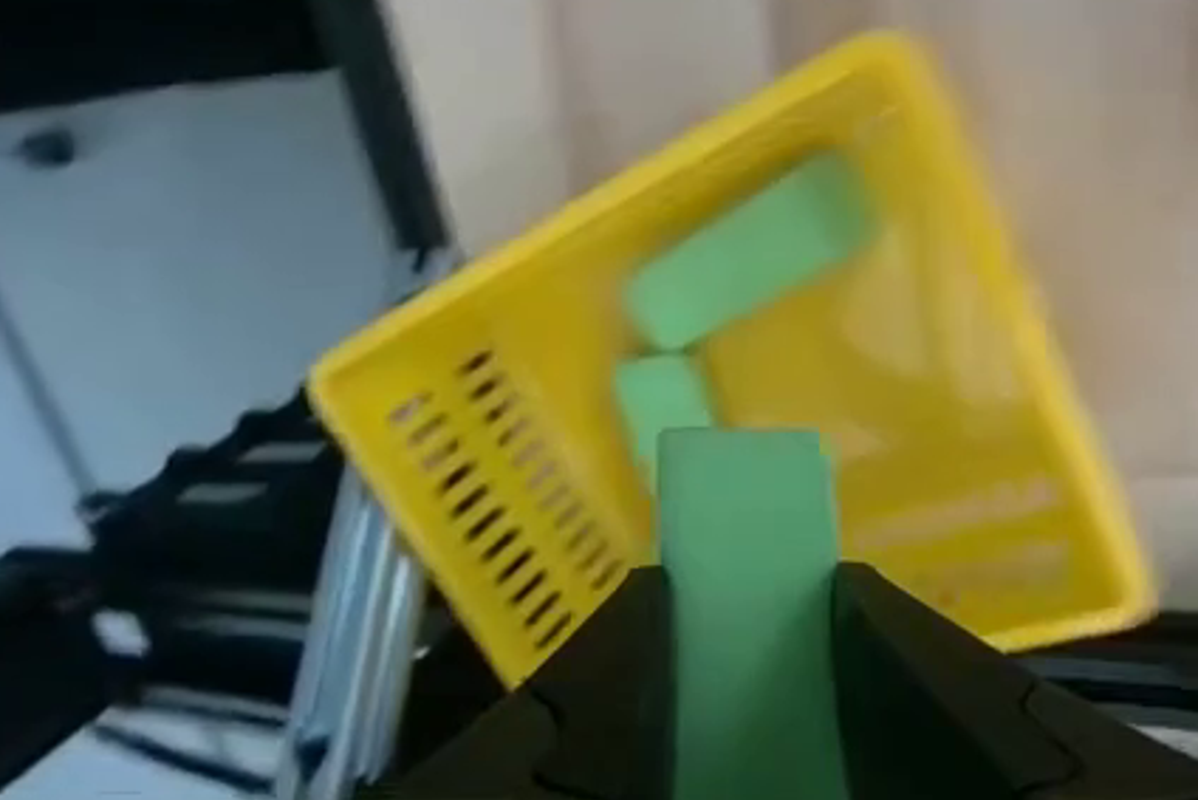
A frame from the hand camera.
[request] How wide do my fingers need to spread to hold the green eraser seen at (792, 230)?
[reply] 2.1 centimeters
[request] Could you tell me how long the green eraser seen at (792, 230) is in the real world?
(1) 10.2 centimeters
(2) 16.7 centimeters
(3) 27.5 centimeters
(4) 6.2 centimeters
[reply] 4
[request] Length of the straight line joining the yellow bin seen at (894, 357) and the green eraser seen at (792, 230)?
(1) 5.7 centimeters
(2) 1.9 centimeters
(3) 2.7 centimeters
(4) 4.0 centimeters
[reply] 4
